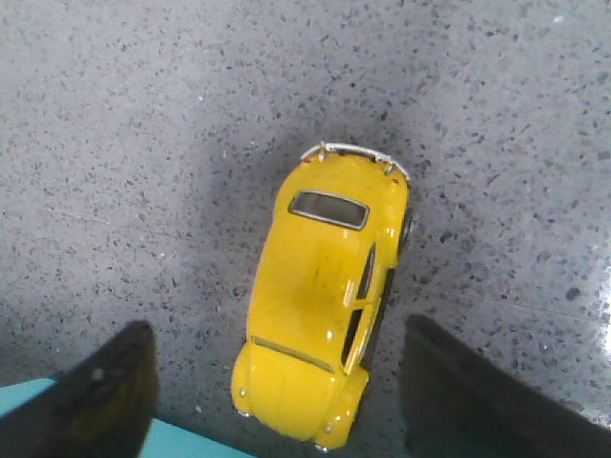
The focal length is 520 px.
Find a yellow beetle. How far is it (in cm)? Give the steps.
Position in the image: (339, 230)
Opposite edges: (283, 433), (360, 147)
Size in pixels = √((360 - 283)² + (433 - 147)²) = 296 px
Physical size ≈ 10.2 cm
Distance from the camera = focal length · physical size / size in pixels = 520 · 10.2 / 296 = 17.9 cm
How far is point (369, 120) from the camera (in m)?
0.193
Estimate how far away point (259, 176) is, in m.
0.208
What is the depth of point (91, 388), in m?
0.082
